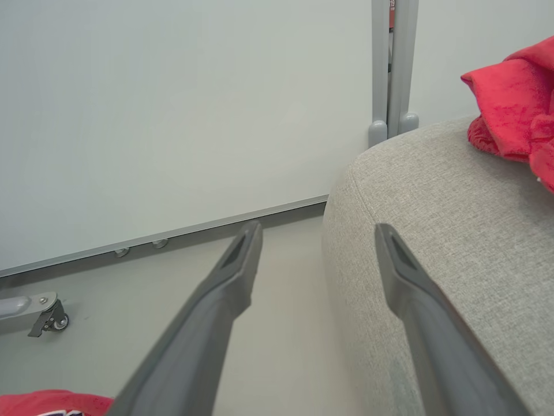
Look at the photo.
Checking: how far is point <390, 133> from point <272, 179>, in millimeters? 269 millimeters
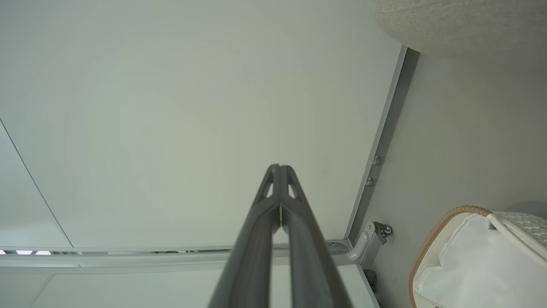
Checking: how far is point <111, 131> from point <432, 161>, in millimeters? 924 millimeters
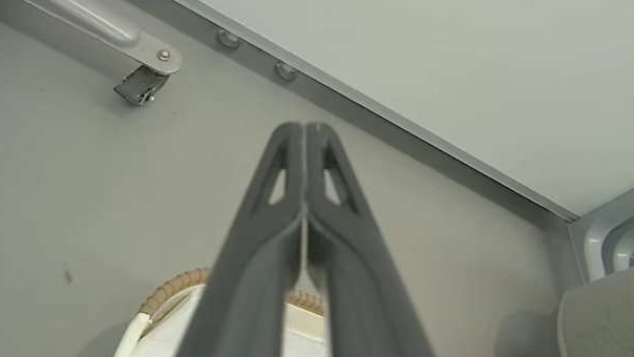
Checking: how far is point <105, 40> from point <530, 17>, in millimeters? 504 millimeters
